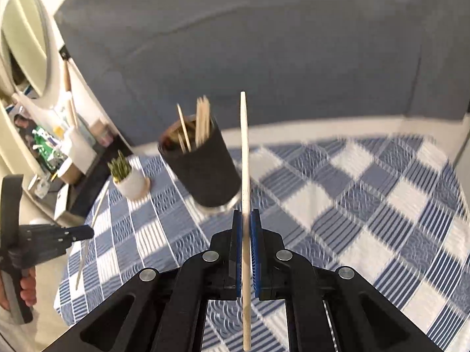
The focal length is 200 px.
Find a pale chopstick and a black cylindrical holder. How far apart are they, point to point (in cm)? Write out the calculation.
Pale chopstick: pixel (184, 126), depth ≈ 35.2 cm
Black cylindrical holder: pixel (206, 170), depth ≈ 32.0 cm
Difference across the image ≈ 9.3 cm
Depth difference = 35.2 − 32.0 = 3.2 cm
Straight-line distance = √(difference across the image² + depth difference²) = √(9.3² + 3.2²) = 9.8 cm
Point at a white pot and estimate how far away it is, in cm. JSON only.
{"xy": [133, 187], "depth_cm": 45.4}
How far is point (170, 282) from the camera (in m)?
0.07
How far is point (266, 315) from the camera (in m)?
0.24
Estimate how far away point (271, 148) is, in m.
0.47
